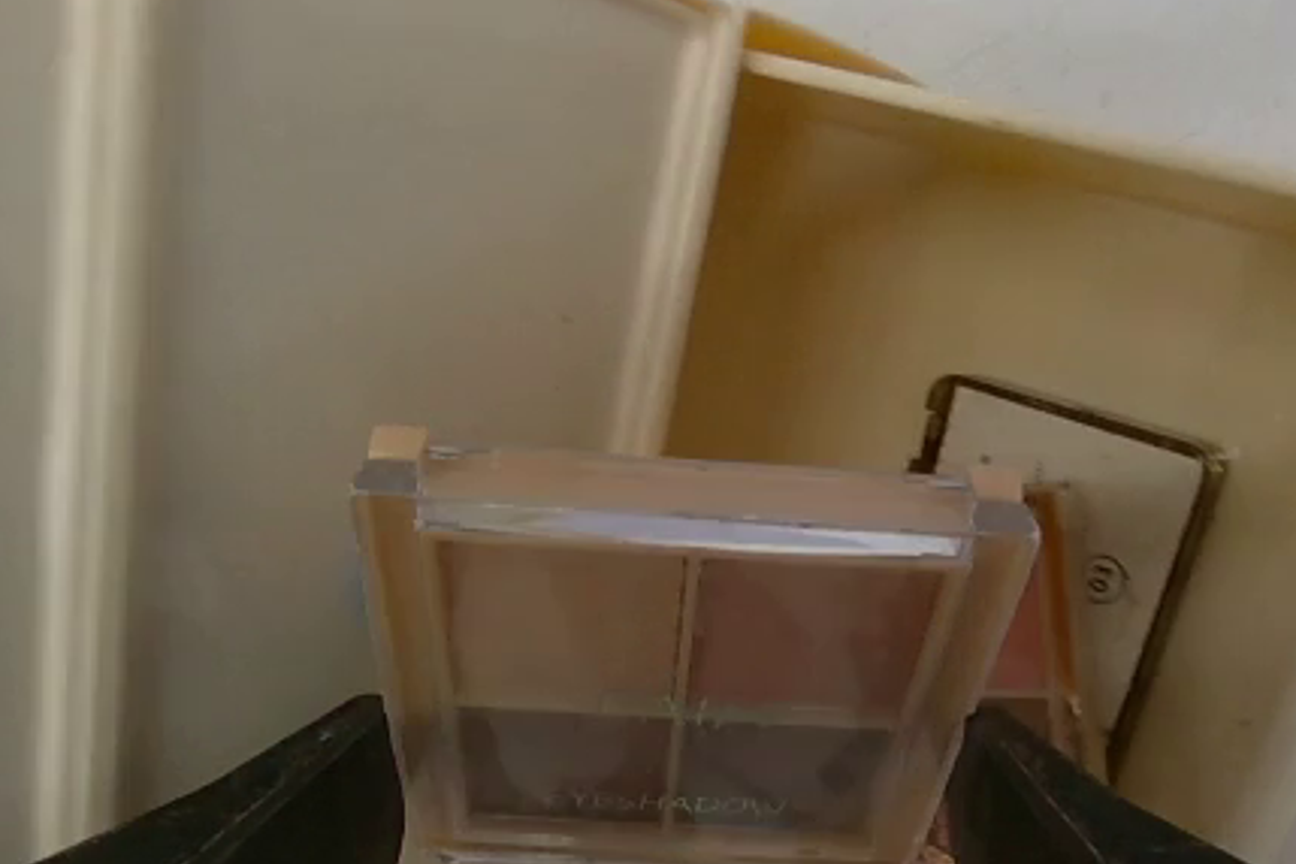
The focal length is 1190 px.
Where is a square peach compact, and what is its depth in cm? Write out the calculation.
Location: (660, 663)
Opposite edges: (380, 641), (982, 683)
Apparent size = sqrt((982 - 380)^2 + (683 - 641)^2) = 603 px
True size ≈ 6.5 cm
Depth = focal length * true size / apparent size = 1190 * 6.5 / 603 = 12.8 cm
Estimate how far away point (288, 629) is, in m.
0.137
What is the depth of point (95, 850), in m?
0.094
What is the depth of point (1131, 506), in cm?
20.0
